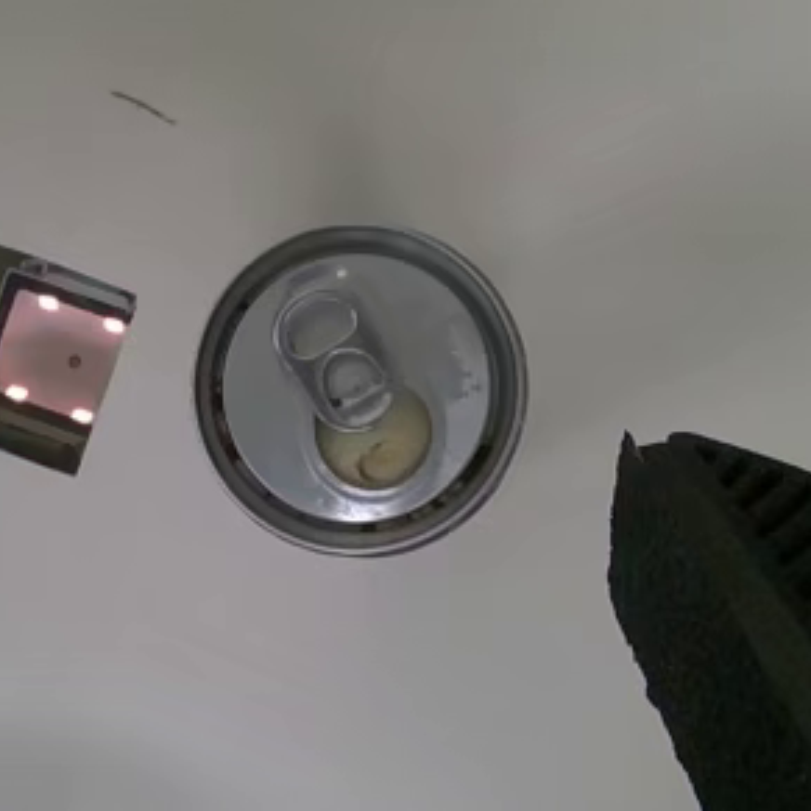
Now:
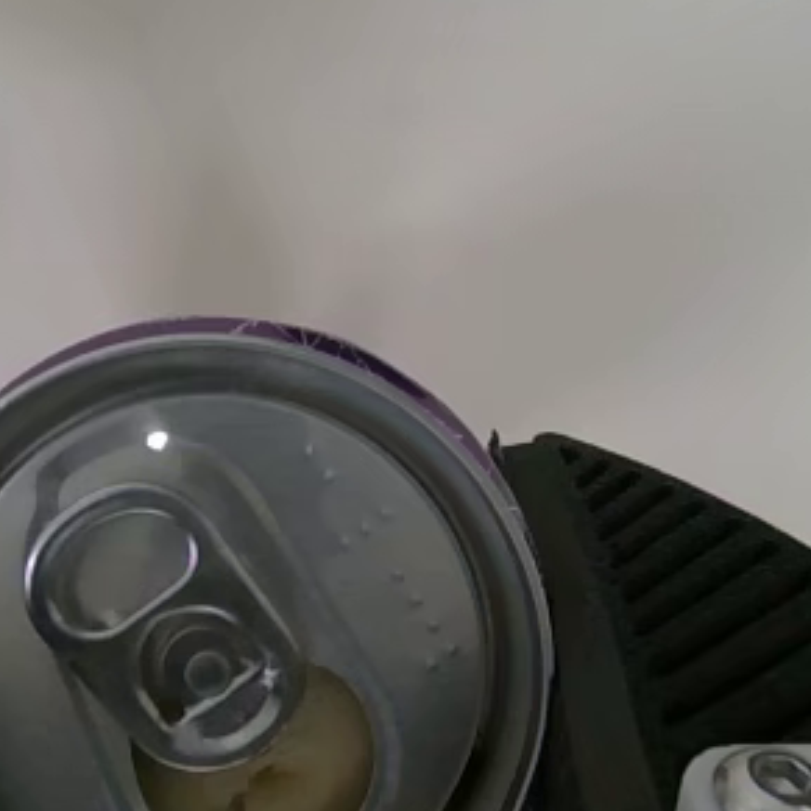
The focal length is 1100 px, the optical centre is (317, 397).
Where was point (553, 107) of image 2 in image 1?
[723, 67]
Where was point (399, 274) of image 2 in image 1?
[571, 206]
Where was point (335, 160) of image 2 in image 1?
[522, 101]
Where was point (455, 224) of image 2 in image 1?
[626, 165]
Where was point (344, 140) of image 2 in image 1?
[530, 84]
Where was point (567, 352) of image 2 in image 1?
[720, 288]
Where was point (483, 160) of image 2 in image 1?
[656, 110]
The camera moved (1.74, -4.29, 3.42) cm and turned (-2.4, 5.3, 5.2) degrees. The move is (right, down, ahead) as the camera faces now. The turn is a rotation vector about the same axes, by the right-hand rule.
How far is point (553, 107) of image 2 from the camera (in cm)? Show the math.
Same point in image 1: (723, 67)
Lens distortion: small
Corrected for the turn = (723, 67) rotated by (2.4, -5.3, -5.2) degrees = (583, -4)
Disparity in y = -4 − 107 = -111 px
Pixels from centre = -4 − 397 = -401 px
Depth = (focal length × move down − pixels from centre × move ahead) / disparity = (1100 × (-4.29) − (-401) × 3.42) / (-111) = (-4719 − (-1371.42)) / (-111) = -3347.58 / (-111) = 30.2 cm
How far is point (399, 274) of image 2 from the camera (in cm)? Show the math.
Same point in image 1: (571, 206)
Lens distortion: small
Corrected for the turn = (571, 206) rotated by (2.4, -5.3, -5.2) degrees = (447, 144)
Disparity in y = 144 − 274 = -130 px
Pixels from centre = 144 − 397 = -253 px
Depth = (focal length × move down − pixels from centre × move ahead) / disparity = (1100 × (-4.29) − (-253) × 3.42) / (-130) = (-4719 − (-865.26)) / (-130) = -3853.74 / (-130) = 29.6 cm
